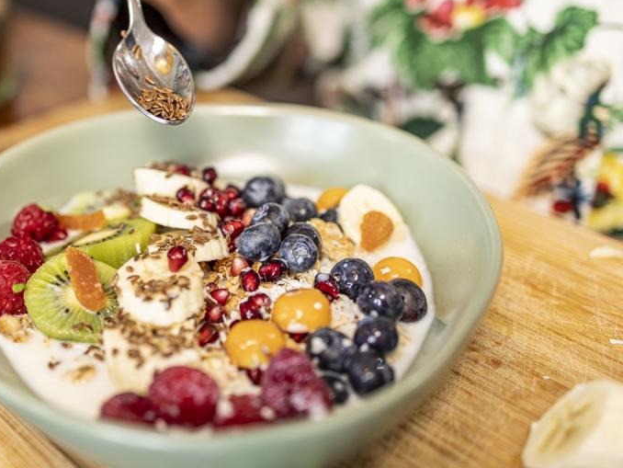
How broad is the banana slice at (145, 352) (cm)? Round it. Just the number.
3

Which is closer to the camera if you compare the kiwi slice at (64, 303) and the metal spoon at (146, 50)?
kiwi slice

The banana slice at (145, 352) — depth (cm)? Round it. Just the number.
34

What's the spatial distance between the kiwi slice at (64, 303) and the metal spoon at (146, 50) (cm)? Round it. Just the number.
12

